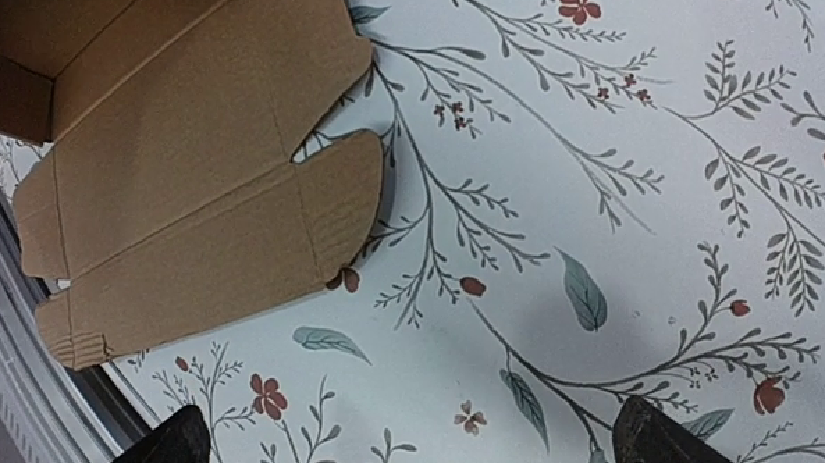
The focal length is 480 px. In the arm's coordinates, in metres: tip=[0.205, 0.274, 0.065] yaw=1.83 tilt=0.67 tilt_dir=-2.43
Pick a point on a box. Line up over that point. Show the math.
Box: pixel (167, 200)
Where the gripper would land: (466, 377)
Error right in the image ~ -0.133 m
Error up in the image ~ 0.066 m
Image right, in the arm's axes = (cos(yaw), sin(yaw)) = (cos(1.83), sin(1.83)) = (-0.256, 0.967)
Image up, in the arm's axes = (-sin(yaw), cos(yaw)) = (-0.967, -0.256)
Move = error right * image right + error up * image up = -0.133 * (-0.256, 0.967) + 0.066 * (-0.967, -0.256) = (-0.030, -0.146) m
New position = tip + move = (0.205, 0.274) + (-0.030, -0.146) = (0.175, 0.128) m
Distance to move = sqrt((-0.030)**2 + (-0.146)**2) = 0.149 m
Lined up already (within 0.02 m)? 0.149 >= 0.02, so no
